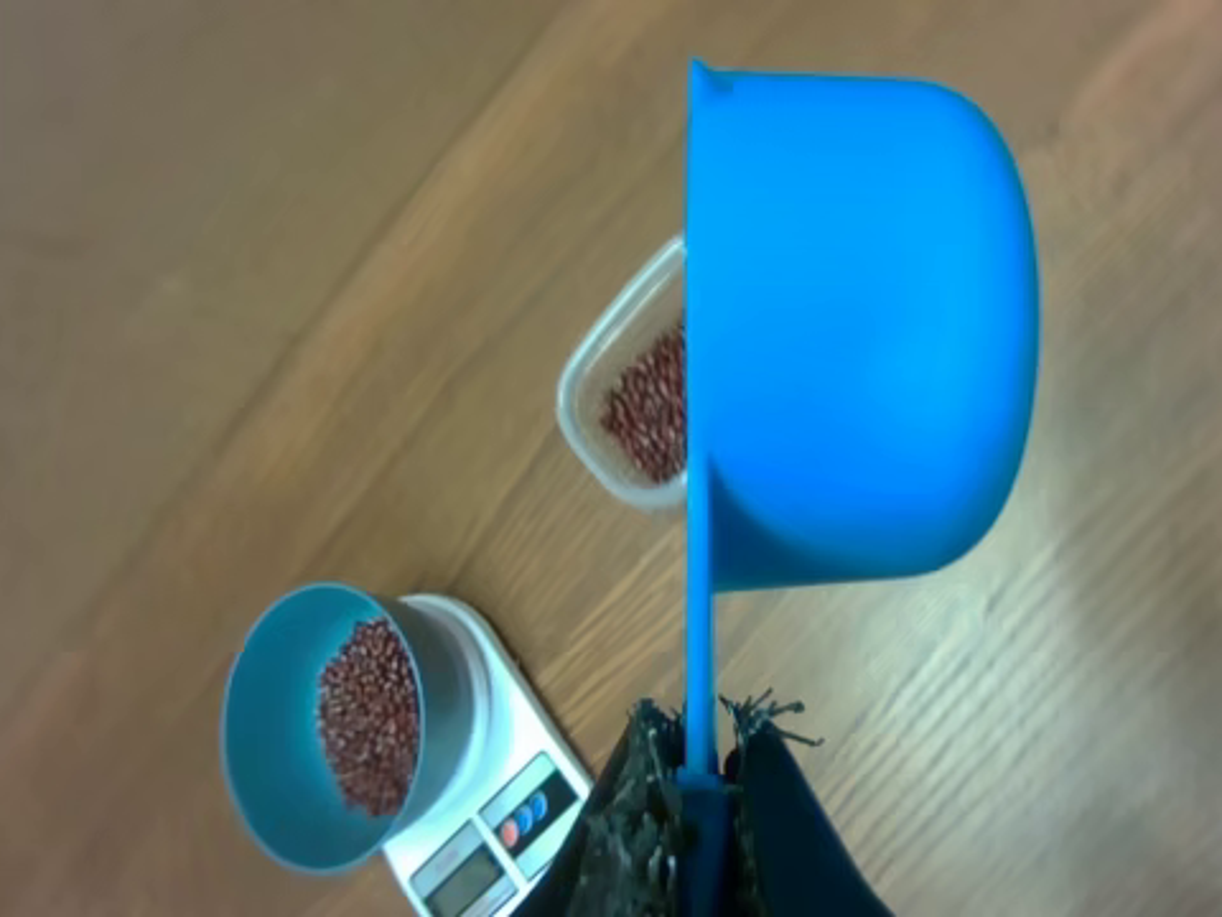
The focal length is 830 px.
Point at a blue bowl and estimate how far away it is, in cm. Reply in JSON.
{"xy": [316, 836], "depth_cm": 50.9}
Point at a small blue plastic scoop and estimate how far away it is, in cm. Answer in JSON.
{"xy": [861, 314], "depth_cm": 9.6}
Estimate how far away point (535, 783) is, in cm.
52.1
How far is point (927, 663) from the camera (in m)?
0.458
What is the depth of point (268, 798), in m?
0.520
